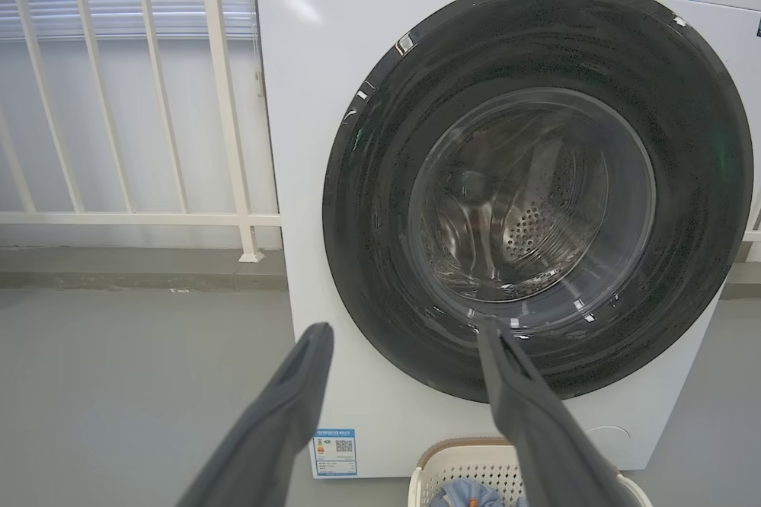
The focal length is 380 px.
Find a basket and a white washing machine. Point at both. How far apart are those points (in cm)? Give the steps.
Basket: at (480, 459), depth: about 55.3 cm
White washing machine: at (517, 154), depth: about 43.5 cm
Gap in the image plane: about 41.1 cm
Depth gap = 55.3 - 43.5 = 11.8 cm
Straight-line distance = sqrt(gap in the image plane^2 + depth gap^2) = sqrt(41.1^2 + 11.8^2) = 42.8 cm
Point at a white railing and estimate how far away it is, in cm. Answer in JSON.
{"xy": [243, 219], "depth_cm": 119.7}
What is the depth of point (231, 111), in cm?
106.3
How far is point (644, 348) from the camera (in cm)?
46.7
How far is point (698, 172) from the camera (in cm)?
38.6
